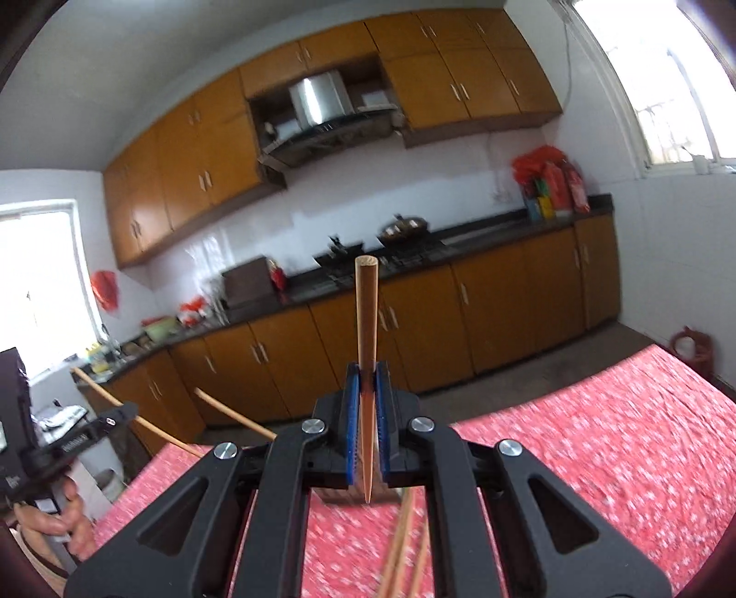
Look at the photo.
**Question:** Tell which is farther away: the surface at <244, 465> or the surface at <529, 330>.
**Answer:** surface at <529, 330>

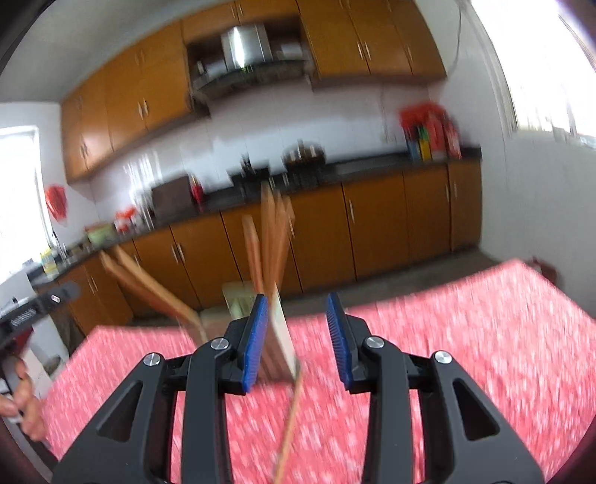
**Question:** Tell which is farther away: the surface at <312, 222> or the surface at <342, 105>.
**Answer:** surface at <342, 105>

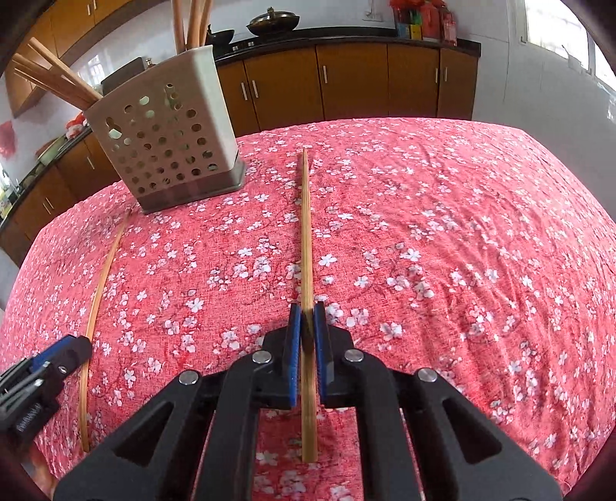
**Question:** Tell which is farther away: the surface at <137, 230> or the surface at <478, 320>.
**Answer:** surface at <137, 230>

